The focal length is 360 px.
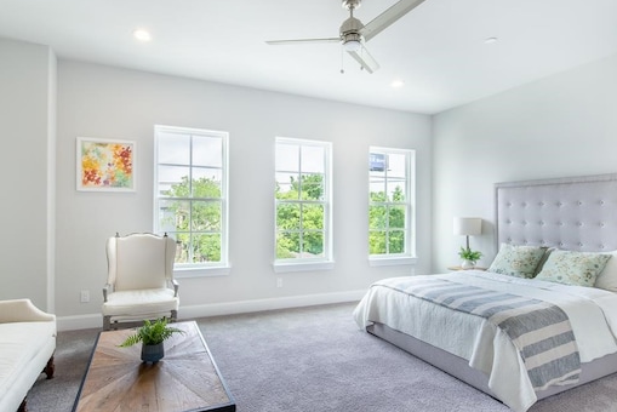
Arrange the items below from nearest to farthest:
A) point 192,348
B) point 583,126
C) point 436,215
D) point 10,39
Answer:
point 192,348 → point 10,39 → point 583,126 → point 436,215

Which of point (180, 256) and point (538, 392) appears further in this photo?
point (180, 256)

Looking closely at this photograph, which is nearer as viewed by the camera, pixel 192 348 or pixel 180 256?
pixel 192 348

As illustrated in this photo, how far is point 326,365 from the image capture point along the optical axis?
3.02 metres

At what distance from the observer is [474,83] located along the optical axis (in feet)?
14.8

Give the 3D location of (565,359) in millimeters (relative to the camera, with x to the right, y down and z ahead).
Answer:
(1745, 1047, 2576)

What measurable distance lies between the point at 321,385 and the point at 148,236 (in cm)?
227

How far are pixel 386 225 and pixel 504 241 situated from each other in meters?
1.59

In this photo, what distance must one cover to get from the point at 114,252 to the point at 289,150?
8.32 feet

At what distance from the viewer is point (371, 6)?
111 inches

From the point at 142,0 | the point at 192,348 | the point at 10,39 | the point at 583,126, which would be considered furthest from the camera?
the point at 583,126

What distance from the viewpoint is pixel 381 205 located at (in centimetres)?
561

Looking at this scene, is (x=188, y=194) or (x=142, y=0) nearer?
(x=142, y=0)

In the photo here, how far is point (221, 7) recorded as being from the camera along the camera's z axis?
110 inches

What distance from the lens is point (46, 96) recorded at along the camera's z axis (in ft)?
11.0

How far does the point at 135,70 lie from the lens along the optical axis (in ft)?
13.1

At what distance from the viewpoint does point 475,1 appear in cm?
279

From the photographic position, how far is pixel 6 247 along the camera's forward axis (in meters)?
3.21

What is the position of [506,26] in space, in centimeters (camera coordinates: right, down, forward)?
(166, -152, 316)

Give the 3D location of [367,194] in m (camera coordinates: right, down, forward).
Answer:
(0.86, -0.17, 5.40)

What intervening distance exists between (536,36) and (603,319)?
2.42 metres

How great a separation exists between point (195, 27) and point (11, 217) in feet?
8.01

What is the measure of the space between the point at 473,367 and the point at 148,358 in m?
2.14
